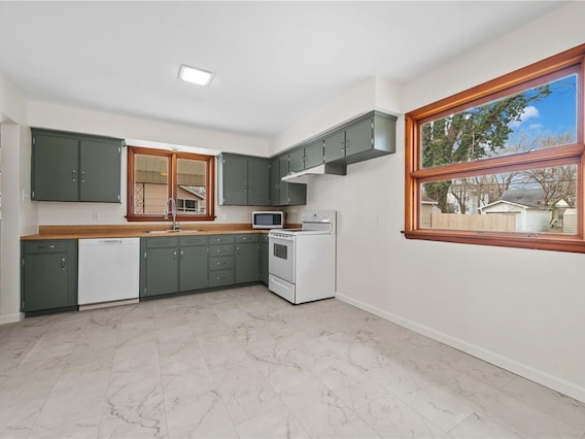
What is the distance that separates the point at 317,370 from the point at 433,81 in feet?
9.25

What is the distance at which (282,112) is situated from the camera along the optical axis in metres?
3.97

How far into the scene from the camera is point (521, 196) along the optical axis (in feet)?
7.27

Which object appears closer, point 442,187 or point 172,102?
point 442,187

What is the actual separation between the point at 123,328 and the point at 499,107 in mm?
4156

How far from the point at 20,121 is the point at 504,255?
507 centimetres

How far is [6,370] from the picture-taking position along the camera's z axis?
2.27 metres

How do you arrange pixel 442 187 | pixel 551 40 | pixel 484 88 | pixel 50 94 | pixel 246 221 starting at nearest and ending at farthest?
pixel 551 40, pixel 484 88, pixel 442 187, pixel 50 94, pixel 246 221

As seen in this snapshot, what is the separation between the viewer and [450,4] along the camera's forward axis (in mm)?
1914

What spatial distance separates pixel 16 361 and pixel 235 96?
10.4 ft

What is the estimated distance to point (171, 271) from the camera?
414 centimetres

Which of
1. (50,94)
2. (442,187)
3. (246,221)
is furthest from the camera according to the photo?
(246,221)

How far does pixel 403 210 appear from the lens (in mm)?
3025

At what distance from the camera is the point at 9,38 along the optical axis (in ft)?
8.01

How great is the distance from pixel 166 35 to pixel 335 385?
293cm

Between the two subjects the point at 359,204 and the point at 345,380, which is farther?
the point at 359,204

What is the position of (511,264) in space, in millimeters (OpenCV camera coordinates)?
(1698, 347, 2155)

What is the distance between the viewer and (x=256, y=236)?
4831mm

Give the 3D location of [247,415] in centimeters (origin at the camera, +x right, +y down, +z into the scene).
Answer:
(-26, 115, 171)

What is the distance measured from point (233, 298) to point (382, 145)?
9.28 ft

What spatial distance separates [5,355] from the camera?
253 cm

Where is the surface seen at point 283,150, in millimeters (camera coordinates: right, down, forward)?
(-130, -1125, 4762)

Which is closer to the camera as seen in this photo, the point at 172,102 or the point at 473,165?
the point at 473,165
